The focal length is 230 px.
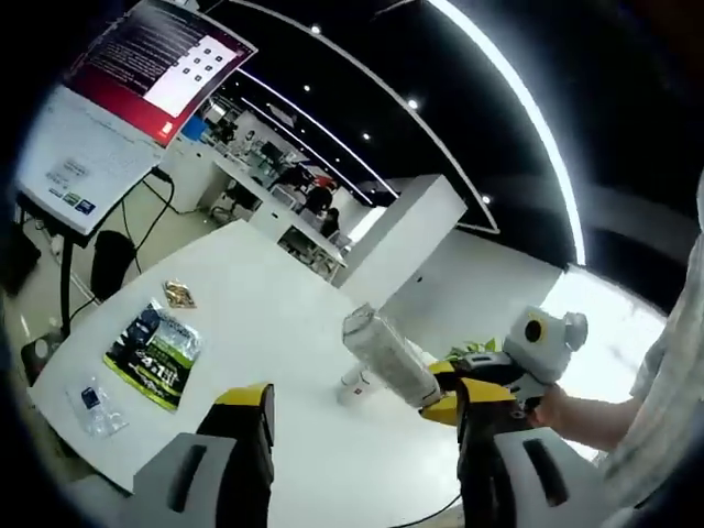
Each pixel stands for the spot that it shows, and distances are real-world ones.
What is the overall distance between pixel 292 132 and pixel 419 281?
475.0cm

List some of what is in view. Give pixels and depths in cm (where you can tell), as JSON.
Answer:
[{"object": "green snack packet", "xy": [155, 352]}, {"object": "clear plastic pouch", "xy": [94, 404]}, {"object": "white table", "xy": [275, 319], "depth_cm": 54.5}, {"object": "stand", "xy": [109, 109]}]

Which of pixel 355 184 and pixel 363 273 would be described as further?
pixel 355 184

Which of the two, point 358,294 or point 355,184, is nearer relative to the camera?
point 358,294

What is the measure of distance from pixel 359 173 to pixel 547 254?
4.49 metres

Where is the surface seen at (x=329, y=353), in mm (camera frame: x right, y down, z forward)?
(-90, 205, 603)

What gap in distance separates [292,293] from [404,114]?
3.16 m

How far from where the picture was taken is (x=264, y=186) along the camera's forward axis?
3.22 meters

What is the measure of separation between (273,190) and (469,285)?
10.536 ft

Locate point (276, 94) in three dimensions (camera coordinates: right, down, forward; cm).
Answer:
(-188.0, -402.1, 362.1)

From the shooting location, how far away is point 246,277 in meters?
0.60

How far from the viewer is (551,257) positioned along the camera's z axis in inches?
92.80

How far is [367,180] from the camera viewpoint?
525.9 cm

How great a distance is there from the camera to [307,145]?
508.3 cm

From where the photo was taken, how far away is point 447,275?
3583mm

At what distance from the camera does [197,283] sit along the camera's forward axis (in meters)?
0.40

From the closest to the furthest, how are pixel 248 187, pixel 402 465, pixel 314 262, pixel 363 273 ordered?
pixel 402 465, pixel 248 187, pixel 363 273, pixel 314 262

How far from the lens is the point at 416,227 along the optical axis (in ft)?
9.82
